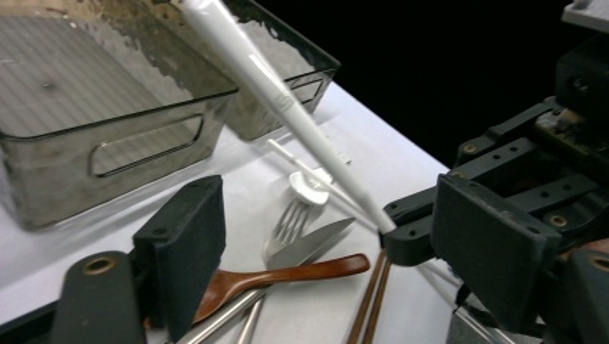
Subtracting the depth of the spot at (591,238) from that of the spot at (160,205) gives 0.11 m.
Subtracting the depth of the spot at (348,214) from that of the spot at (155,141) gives -0.09 m.
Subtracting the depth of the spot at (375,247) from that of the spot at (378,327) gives -0.06 m.
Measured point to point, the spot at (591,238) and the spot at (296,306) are 0.17 m apart.
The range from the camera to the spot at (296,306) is 0.23 m.
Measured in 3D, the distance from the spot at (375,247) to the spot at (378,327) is 0.08 m.
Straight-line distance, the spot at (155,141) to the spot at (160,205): 0.05 m.
